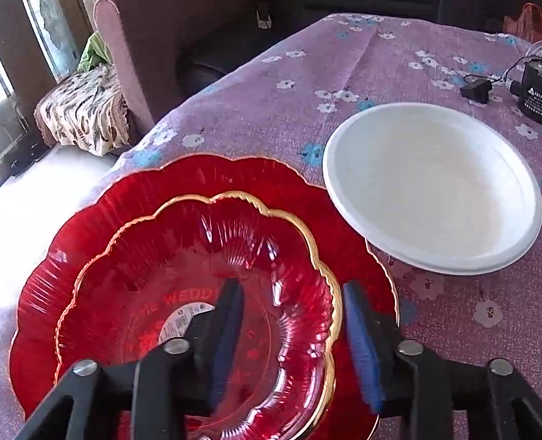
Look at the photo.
Between the surface at <432, 85> and the surface at <106, 86>, the one that lies farther from the camera is the surface at <106, 86>.
The estimated distance from the surface at <429, 254> to the surface at <356, 340> is 6 cm.
The surface at <139, 106> and the surface at <432, 85> sit about 123 cm from each other.
Out of the surface at <429, 254> and the surface at <200, 269>, the one further from the camera is the surface at <200, 269>.
